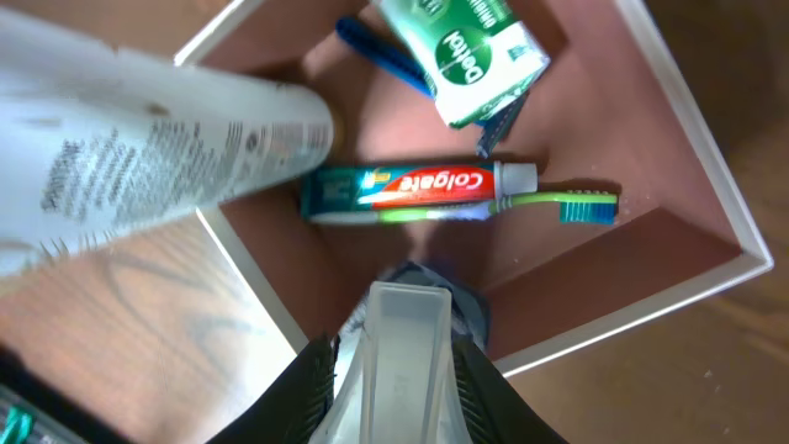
(1) What left-right and up-down translation of the end effector aligns it with the green packet, leaving depth alone (inches)?
Solution: 1.8 in to the right, 2.5 in up
(2) What side-to-side motion aligns the claw with the container @ [576, 281] (inches)?
Solution: 3.9 in to the right
(3) Could you estimate how far the green packet is from the camera (inches)?
Solution: about 7.9 in
(4) Tell me how much farther the gripper must advance to line up with the container @ [576, 281]. In inches, please.
Solution: about 4.3 in
